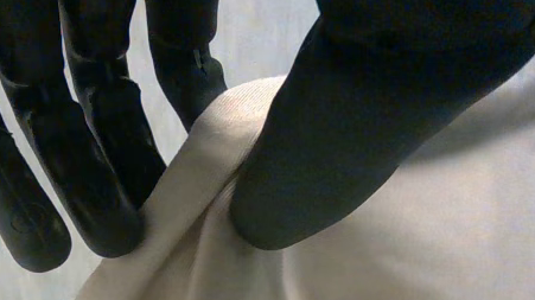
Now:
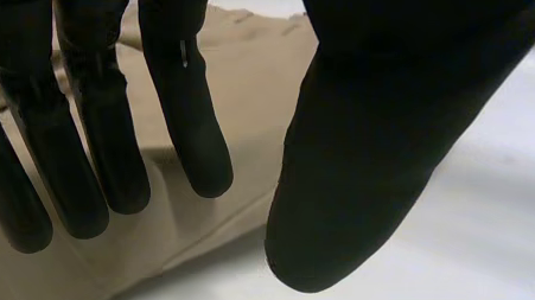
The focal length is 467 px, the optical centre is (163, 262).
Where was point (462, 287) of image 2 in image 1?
out of view
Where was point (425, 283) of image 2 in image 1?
out of view
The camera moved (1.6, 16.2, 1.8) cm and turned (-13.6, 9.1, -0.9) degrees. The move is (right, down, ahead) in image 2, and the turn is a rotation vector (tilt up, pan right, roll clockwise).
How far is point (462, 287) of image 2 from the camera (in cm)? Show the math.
Match in image 1: out of view, so can't triangulate
Estimated depth ~ 17.5 cm
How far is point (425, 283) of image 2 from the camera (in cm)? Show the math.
Match in image 1: out of view, so can't triangulate
Estimated depth ~ 17.7 cm
